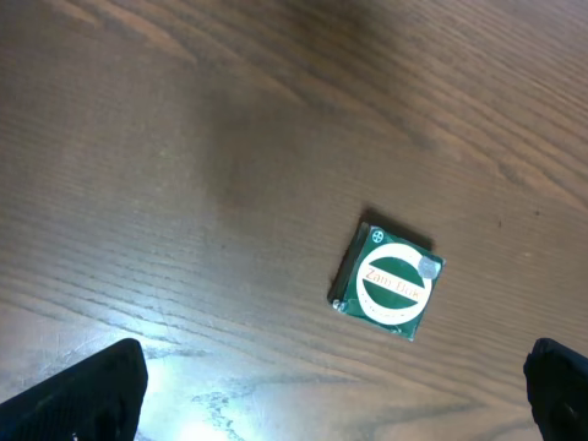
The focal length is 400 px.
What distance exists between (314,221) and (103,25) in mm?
179

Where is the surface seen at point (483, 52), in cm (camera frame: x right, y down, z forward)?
(15.3, -13.6, 30.6)

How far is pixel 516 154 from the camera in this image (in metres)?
0.313

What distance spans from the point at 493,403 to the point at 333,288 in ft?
0.565

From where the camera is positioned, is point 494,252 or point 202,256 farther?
point 494,252

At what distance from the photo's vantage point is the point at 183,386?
0.263 metres

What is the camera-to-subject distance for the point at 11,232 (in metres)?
0.245

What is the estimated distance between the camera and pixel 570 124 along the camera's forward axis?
0.324 m

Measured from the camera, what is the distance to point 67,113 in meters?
0.250

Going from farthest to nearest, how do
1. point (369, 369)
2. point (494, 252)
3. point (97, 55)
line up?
point (494, 252)
point (369, 369)
point (97, 55)

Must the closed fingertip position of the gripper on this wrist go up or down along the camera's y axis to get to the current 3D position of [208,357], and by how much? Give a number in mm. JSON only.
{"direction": "down", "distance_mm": 56}

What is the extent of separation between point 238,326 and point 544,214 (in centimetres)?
26.6

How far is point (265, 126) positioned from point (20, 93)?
14.2 centimetres

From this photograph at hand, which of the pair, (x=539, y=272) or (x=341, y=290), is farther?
(x=539, y=272)

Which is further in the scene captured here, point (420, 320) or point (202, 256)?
point (420, 320)

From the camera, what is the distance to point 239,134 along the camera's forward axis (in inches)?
10.61

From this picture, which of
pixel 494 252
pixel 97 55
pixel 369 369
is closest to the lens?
pixel 97 55

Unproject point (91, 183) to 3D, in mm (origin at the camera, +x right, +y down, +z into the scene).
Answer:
(-122, -23, 253)

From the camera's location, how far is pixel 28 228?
246mm

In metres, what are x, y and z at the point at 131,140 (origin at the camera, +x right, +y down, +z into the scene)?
(-0.100, -0.050, 0.257)

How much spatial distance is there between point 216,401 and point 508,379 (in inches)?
9.21

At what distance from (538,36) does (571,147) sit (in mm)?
100

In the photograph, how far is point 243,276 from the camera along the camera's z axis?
10.65 inches

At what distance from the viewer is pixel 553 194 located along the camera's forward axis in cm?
32.1

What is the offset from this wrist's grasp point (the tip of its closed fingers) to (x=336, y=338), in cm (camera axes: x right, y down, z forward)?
(2.2, 5.1, 18.9)

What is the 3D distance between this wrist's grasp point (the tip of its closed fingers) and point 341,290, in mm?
173

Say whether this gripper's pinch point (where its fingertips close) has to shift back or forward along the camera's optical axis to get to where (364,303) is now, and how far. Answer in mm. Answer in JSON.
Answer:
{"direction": "forward", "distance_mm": 167}
